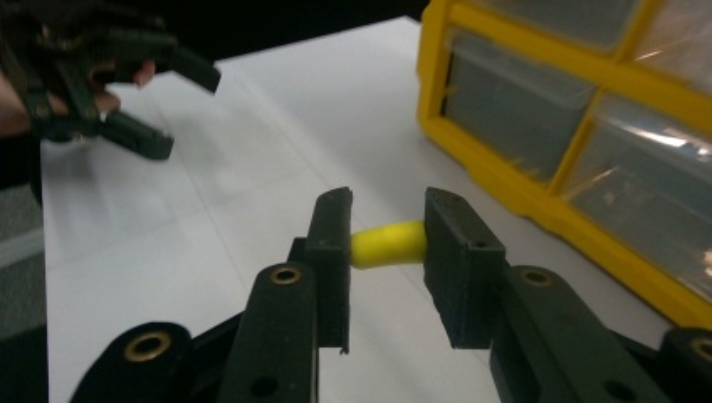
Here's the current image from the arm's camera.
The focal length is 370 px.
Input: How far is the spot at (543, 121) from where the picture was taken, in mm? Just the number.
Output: 242
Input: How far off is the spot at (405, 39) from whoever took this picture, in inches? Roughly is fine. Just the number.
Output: 20
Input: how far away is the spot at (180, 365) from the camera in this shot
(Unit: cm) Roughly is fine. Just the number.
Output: 5
